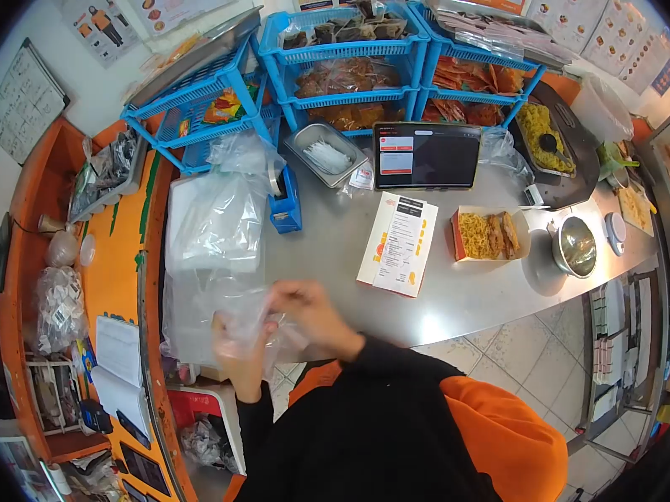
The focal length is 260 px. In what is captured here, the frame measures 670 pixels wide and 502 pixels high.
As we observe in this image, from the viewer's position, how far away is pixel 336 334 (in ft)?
0.98

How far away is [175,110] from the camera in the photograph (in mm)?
520

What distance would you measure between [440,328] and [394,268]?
238mm

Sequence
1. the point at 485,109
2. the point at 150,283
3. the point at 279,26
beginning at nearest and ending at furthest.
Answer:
the point at 279,26
the point at 485,109
the point at 150,283

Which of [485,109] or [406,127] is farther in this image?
[485,109]

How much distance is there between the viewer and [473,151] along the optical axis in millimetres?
510

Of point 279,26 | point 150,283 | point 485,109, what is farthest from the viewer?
point 150,283

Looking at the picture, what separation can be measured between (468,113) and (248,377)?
0.82 metres

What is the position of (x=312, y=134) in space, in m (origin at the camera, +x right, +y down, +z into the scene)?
(-0.057, -0.291, 0.598)

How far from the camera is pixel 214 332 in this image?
11.69 inches

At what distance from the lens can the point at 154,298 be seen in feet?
2.13

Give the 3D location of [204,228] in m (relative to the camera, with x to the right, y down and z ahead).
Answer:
(-0.305, -0.053, 0.547)

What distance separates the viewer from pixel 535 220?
1.738ft

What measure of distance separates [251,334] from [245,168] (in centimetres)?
40.2

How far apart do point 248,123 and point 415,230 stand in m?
0.41

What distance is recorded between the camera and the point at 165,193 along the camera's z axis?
0.72 metres

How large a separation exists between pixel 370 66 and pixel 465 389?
25.97 inches

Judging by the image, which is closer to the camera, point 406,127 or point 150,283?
point 406,127

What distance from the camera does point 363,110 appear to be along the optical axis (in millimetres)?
621

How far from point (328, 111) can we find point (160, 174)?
593 millimetres

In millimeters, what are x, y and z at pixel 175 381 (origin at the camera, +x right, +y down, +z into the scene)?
(-742, 602, 915)

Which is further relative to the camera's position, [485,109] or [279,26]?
[485,109]

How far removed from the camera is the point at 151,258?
0.65 meters
